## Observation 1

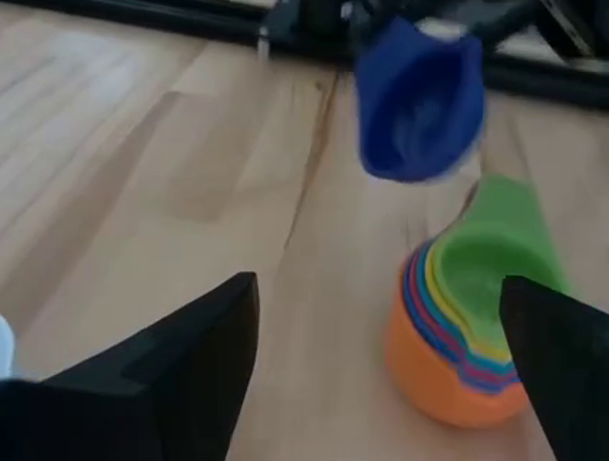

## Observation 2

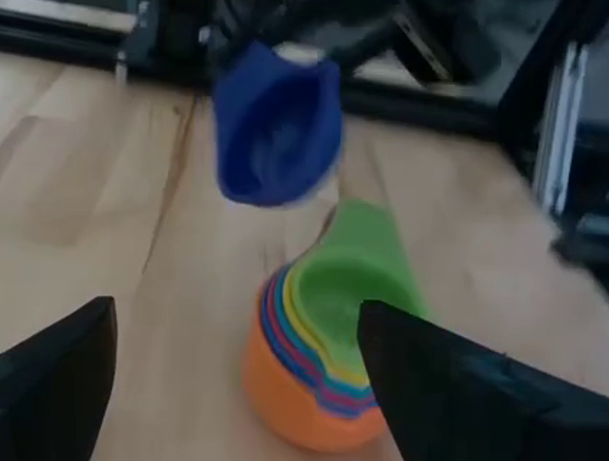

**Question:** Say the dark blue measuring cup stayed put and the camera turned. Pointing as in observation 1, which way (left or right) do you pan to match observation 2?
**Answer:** Right

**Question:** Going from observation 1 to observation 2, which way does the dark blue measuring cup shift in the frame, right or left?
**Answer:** Left

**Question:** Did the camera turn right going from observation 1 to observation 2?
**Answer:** Yes

